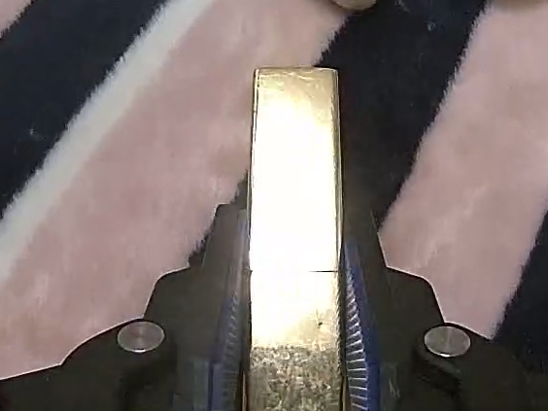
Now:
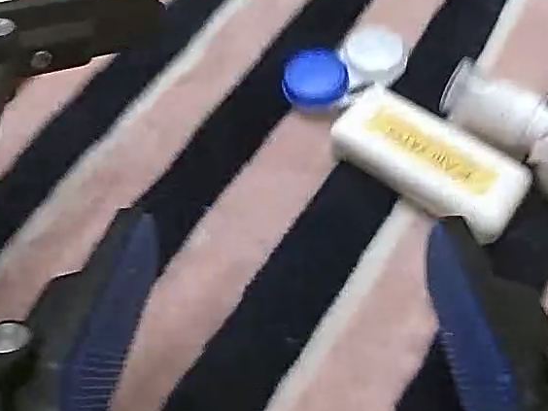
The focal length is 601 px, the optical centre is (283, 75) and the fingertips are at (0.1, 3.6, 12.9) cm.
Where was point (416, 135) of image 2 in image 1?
out of view
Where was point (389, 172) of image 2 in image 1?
out of view
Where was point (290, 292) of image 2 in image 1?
[44, 66]
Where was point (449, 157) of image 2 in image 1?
out of view
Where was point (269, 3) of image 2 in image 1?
out of view
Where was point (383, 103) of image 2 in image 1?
out of view
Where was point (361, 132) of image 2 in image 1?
out of view
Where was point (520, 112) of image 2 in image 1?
out of view
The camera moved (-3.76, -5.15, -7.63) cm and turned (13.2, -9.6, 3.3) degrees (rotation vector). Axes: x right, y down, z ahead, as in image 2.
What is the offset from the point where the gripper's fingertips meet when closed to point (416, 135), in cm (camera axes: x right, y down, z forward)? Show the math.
Same point in image 1: out of view, so can't triangulate
Estimated depth ≈ 24.5 cm
Right of the camera ≈ 5.6 cm
Down from the camera ≈ 2.5 cm
From the fingertips = (right, down, depth) − fingertips = (5.6, 2.5, 24.5) − (0.1, 3.6, 12.9) = (5.5, -1.1, 11.6) cm
Between the fingers? no
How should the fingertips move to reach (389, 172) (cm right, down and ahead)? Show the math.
Same point in image 1: out of view, so can't triangulate
Estimated depth ≈ 24.2 cm
Right of the camera ≈ 4.4 cm
Down from the camera ≈ 4.0 cm
From the fingertips = (right, down, depth) − fingertips = (4.4, 4.0, 24.2) − (0.1, 3.6, 12.9) = (4.3, 0.4, 11.3) cm
Between the fingers? no
